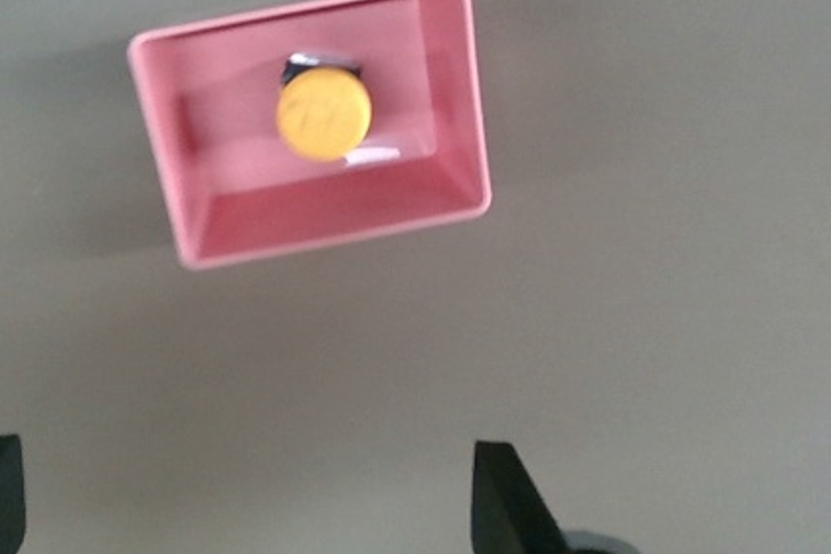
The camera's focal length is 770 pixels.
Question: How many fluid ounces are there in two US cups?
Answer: Two US cups are equal to 16 US fluid ounces.

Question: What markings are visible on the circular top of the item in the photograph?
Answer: It bears a few faint, darker smudges or lines.

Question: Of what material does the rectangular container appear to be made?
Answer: Smooth, molded plastic

Question: Could you work out the full three-part move from my fingertips to the pink bin at [232, 149]?
Answer: 2.6 cm to the left, 4.8 cm up, 24.9 cm forward

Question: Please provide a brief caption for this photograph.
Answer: Yellow-topped object in a pink bin

